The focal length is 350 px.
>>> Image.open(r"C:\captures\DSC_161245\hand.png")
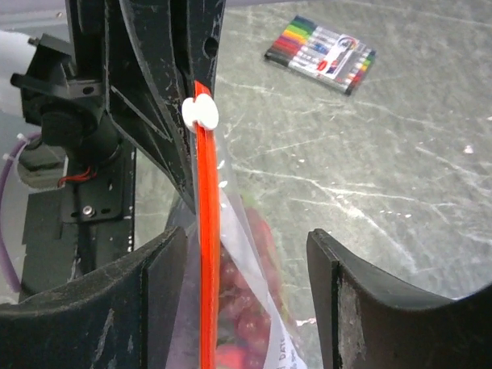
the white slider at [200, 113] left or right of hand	left
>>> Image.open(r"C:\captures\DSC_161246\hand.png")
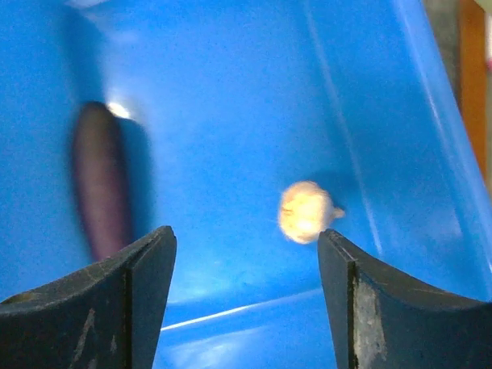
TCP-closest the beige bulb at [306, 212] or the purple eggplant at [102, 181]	beige bulb
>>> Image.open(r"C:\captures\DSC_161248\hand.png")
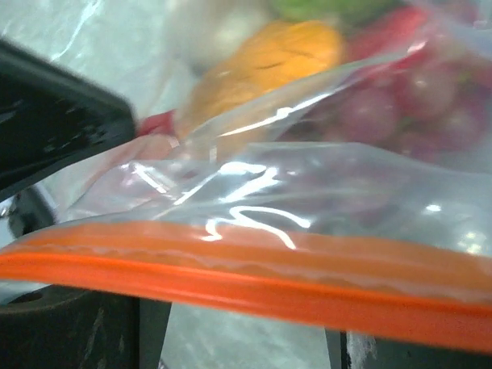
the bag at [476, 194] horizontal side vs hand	right
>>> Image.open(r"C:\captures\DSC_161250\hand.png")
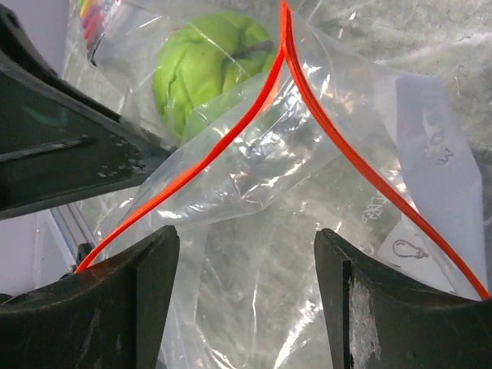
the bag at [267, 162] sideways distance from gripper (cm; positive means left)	-1.0
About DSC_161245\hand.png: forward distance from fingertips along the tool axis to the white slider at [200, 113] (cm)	4.2
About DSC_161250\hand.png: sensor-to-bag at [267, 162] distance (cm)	18.9
